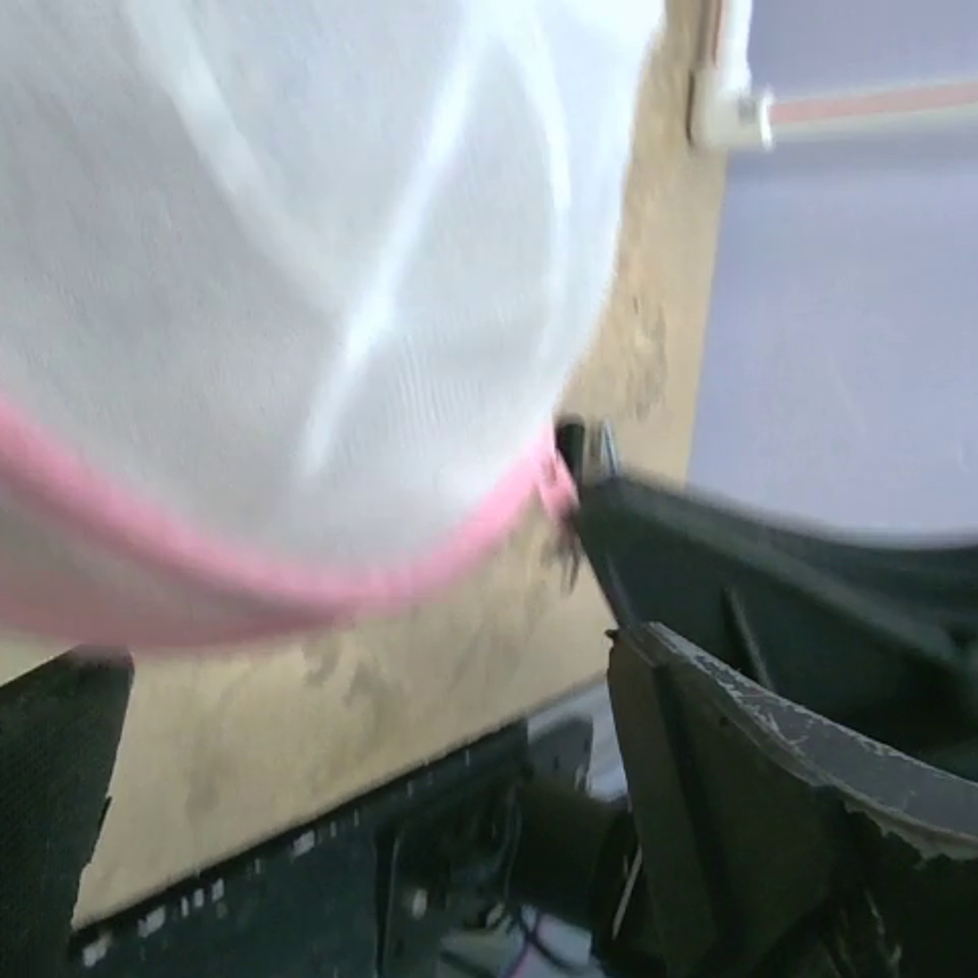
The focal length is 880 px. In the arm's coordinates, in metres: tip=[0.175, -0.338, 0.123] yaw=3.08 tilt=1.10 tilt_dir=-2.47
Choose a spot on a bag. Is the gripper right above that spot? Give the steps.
Bag: pixel (225, 367)
Where the gripper would land: (1, 547)
Gap right in the image: about -0.042 m (as if seen from straight overhead; perspective puts the point's pixel right of the landing spot)
Gap up in the image: about 0.049 m
Image right, in the arm's axes = (cos(yaw), sin(yaw)) = (cos(3.08), sin(3.08)) = (-0.998, 0.062)
Image up, in the arm's axes = (-sin(yaw), cos(yaw)) = (-0.062, -0.998)
Move = gap right * image right + gap up * image up = -0.042 * (-0.998, 0.062) + 0.049 * (-0.062, -0.998) = (0.039, -0.052) m
New position = tip + move = (0.175, -0.338) + (0.039, -0.052) = (0.214, -0.390) m
Length of the move = sqrt(0.039^2 + (-0.052)^2) = 0.065 m
Lined up (within 0.02 m)? 0.065 >= 0.02, so no
